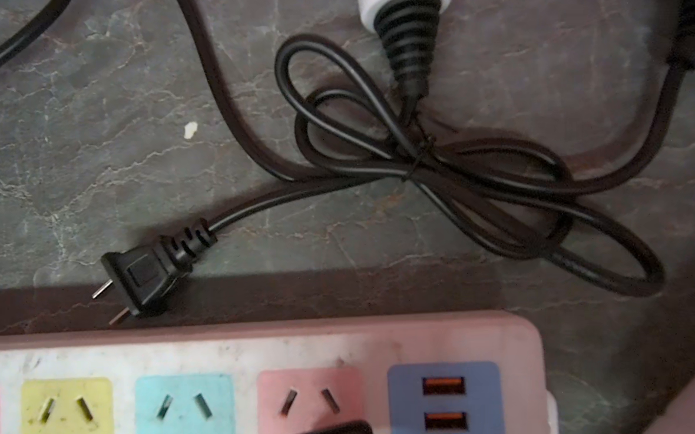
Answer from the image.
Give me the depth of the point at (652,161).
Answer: 156 millimeters
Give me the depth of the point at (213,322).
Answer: 157 millimeters
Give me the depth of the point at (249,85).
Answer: 172 millimeters
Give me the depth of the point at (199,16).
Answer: 178 millimeters
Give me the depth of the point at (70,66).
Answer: 178 millimeters
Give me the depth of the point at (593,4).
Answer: 167 millimeters
